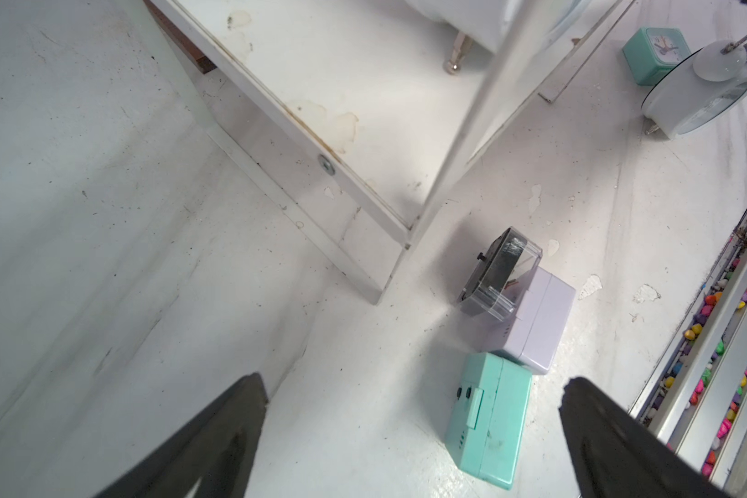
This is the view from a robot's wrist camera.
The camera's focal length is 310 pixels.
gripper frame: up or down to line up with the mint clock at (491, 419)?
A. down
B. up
A.
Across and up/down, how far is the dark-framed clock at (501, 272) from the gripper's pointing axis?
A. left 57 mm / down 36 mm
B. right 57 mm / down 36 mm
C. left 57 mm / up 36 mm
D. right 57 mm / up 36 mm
B.
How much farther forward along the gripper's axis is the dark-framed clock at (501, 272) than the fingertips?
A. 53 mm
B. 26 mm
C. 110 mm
C.
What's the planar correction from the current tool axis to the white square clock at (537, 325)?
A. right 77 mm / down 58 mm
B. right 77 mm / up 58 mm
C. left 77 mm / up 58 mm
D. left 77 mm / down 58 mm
A.
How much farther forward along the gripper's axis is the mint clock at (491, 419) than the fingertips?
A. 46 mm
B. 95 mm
A.
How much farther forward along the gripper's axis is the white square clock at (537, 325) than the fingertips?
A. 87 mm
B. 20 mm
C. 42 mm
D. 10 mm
A.
